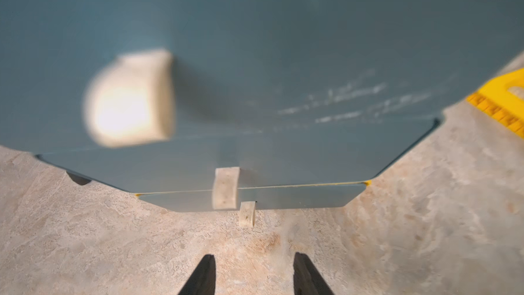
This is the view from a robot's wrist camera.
(1) How far apart are the fingertips and the lowest handle at x=247, y=213?
Solution: 0.080 m.
